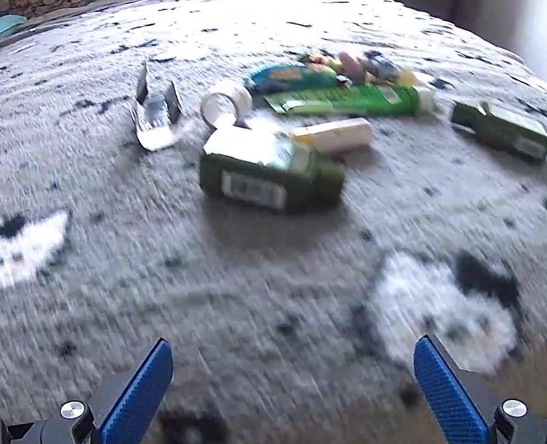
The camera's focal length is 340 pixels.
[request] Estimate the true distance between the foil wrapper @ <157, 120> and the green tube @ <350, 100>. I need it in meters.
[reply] 0.169 meters
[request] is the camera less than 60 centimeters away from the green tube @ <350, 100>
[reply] yep
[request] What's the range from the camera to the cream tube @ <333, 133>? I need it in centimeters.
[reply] Estimated at 23.2 centimeters.
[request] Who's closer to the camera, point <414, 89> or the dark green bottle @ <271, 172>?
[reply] The closer one is the dark green bottle @ <271, 172>.
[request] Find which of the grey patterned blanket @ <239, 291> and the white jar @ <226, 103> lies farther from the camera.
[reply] The white jar is the more distant one.
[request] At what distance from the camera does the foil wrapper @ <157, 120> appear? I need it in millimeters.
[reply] Roughly 265 millimeters from the viewpoint.
